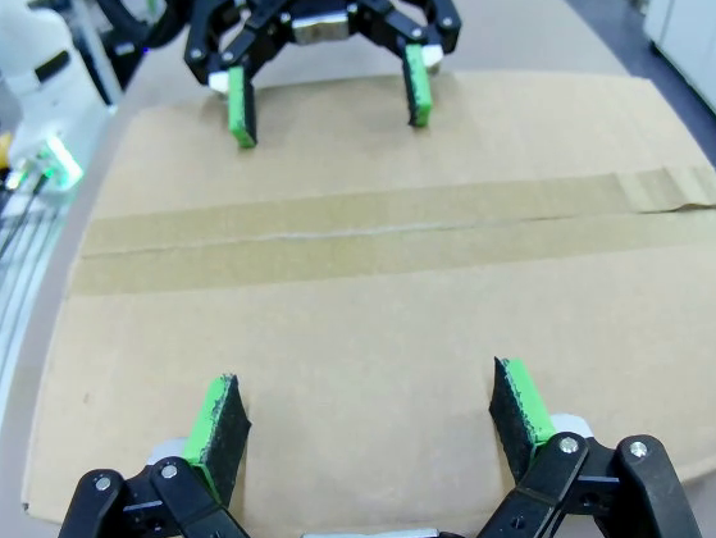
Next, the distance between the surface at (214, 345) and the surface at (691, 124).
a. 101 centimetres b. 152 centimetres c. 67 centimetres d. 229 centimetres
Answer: d
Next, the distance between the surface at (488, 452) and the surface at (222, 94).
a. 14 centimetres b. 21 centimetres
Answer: b
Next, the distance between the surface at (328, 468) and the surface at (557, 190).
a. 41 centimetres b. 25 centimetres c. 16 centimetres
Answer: c
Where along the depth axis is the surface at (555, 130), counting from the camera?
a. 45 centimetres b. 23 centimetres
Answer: b
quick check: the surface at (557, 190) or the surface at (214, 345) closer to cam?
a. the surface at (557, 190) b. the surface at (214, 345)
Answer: b
